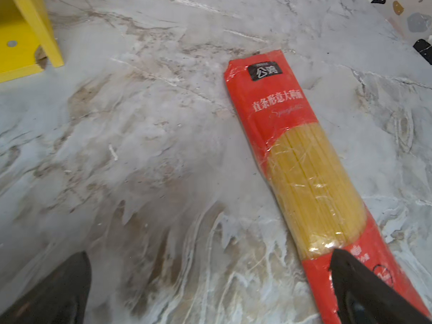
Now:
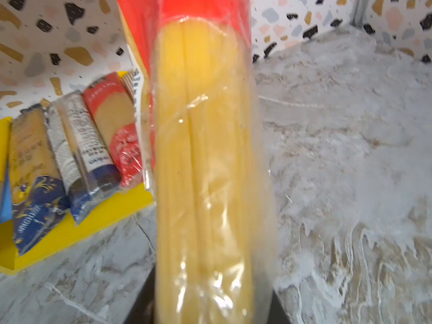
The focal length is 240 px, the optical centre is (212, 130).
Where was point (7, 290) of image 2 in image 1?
out of view
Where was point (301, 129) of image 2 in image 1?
[172, 38]
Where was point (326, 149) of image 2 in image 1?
[201, 75]
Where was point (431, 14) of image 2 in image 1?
out of view
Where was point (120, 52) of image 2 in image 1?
out of view
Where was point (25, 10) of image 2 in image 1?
out of view
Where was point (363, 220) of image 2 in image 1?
[224, 198]
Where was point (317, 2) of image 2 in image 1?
out of view
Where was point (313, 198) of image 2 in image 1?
[155, 156]
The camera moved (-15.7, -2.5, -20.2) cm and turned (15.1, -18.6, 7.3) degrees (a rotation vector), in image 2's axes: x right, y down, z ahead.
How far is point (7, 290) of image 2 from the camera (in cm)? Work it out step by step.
Match in image 1: out of view, so can't triangulate
Depth by eye ≈ 43.8 cm
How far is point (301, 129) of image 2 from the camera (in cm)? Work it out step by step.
Match in image 1: (172, 38)
Lens distortion: small, but non-square pixels can throw off triangulation
Depth by eye ≈ 54.7 cm
